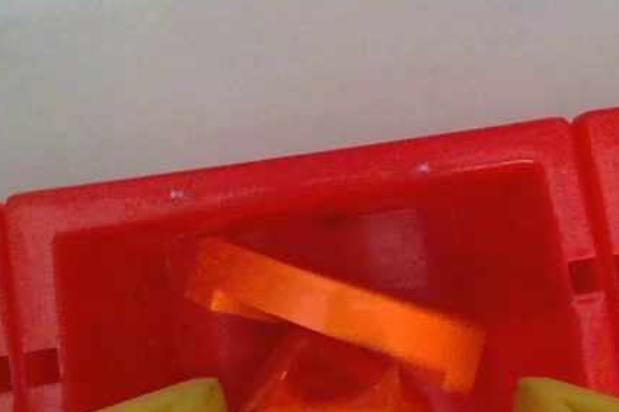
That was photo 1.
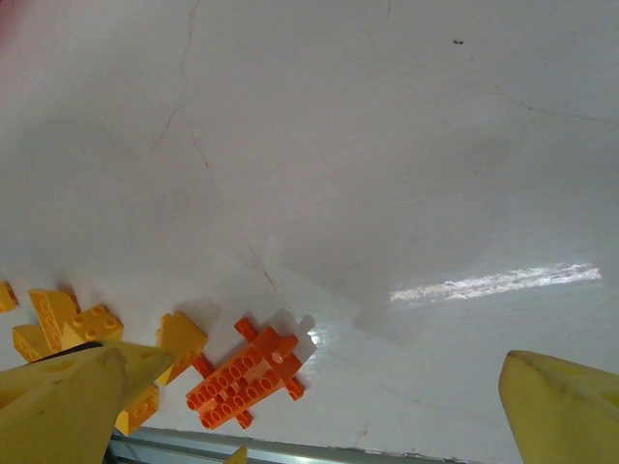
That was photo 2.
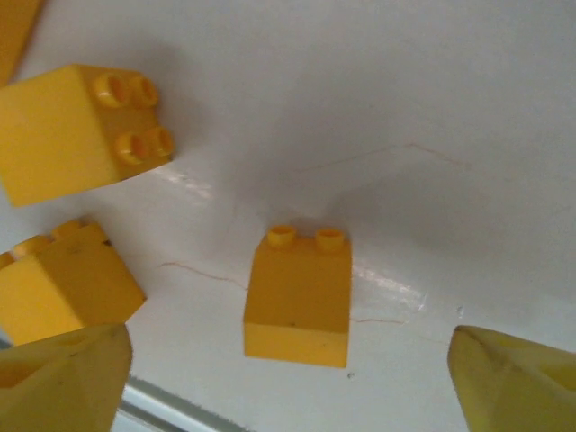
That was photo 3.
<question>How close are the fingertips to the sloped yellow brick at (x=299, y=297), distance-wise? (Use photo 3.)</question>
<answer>roughly 16 millimetres</answer>
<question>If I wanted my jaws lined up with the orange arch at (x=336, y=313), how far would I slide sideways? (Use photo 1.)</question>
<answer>left by 7 millimetres</answer>
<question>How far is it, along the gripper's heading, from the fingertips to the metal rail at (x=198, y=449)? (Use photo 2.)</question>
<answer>roughly 137 millimetres</answer>
